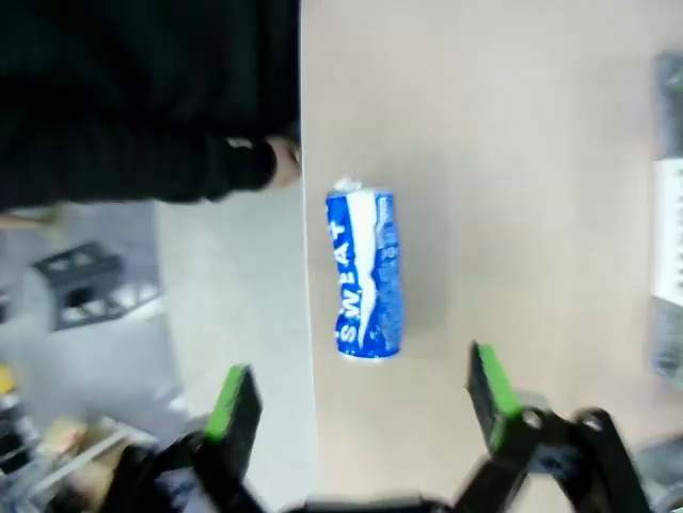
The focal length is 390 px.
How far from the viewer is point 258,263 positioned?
1382 mm

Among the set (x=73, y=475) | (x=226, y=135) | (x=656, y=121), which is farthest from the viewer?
(x=73, y=475)

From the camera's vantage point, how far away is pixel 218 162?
42.1 cm

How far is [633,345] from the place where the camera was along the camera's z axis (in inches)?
10.04

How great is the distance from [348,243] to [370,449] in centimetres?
21.2

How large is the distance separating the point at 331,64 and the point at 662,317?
35.7cm

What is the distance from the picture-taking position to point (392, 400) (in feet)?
1.092

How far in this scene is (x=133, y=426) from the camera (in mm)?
1828

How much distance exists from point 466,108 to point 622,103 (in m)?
0.134

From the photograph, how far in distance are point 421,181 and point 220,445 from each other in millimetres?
251

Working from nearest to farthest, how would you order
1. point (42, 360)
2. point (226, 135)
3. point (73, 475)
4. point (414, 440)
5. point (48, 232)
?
point (414, 440) < point (226, 135) < point (73, 475) < point (48, 232) < point (42, 360)

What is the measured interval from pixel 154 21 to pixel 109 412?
2299 millimetres

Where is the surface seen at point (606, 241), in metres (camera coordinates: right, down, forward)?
(0.208, -0.017, 0.254)

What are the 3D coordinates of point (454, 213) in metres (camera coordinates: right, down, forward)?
(0.087, -0.039, 0.292)

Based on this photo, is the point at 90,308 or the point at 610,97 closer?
the point at 610,97

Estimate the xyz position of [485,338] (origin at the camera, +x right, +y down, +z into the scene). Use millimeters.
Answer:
(117, 62, 298)

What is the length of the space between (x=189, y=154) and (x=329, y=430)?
323mm

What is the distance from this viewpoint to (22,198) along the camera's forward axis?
10.11 inches

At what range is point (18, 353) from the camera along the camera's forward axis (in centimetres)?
217.0

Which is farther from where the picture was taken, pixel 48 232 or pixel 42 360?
pixel 42 360

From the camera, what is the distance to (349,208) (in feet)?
0.872

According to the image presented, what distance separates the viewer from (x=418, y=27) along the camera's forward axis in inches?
10.84

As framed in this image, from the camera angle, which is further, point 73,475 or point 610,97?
point 73,475
